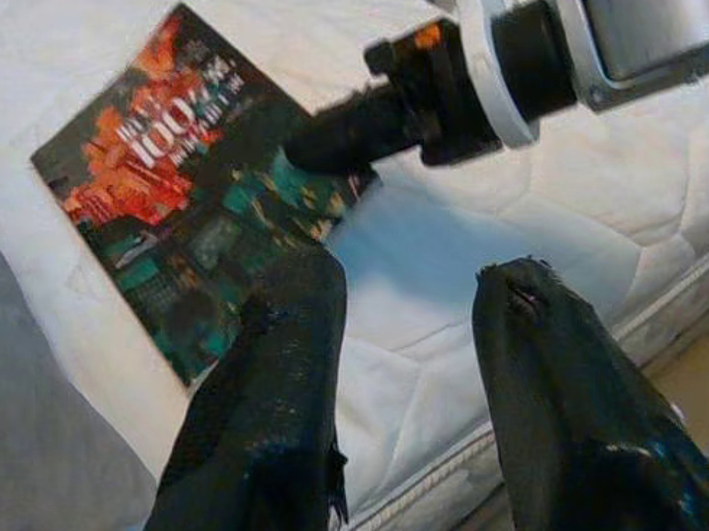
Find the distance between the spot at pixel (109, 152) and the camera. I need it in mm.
367 millimeters.
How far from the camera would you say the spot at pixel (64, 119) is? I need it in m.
0.410 meters or so.
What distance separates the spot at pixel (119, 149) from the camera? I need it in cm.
Estimated at 36.5 centimeters.
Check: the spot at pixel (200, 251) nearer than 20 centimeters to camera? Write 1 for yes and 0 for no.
0
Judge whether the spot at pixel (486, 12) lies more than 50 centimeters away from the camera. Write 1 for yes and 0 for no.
0
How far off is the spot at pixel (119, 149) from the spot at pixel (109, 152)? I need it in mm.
About 7 millimeters apart.
